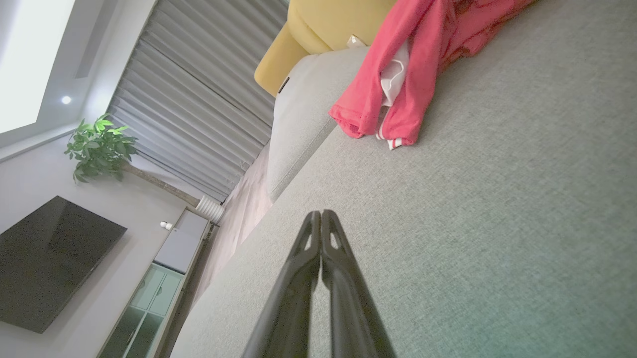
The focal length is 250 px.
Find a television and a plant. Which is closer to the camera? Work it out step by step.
Television: pixel (50, 258), depth ≈ 189.6 cm
Plant: pixel (99, 148), depth ≈ 281.1 cm
Comparison: 189.6 < 281.1
Closer to the camera: television
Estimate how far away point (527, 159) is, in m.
0.141
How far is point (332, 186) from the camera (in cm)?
29.7
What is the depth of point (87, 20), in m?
2.492
